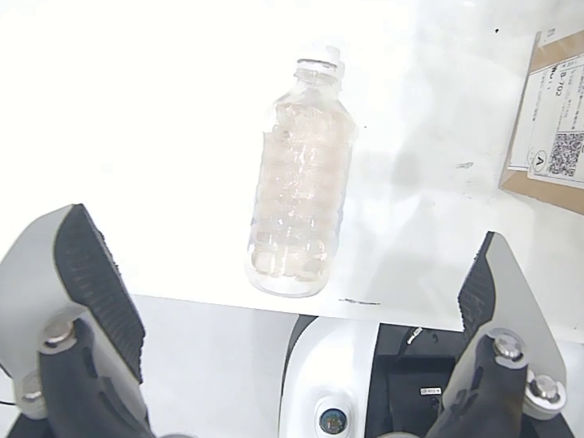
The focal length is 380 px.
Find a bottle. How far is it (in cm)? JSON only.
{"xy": [310, 132], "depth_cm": 26.4}
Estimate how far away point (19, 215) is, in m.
0.343
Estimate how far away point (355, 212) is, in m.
0.327
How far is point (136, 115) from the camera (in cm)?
31.8
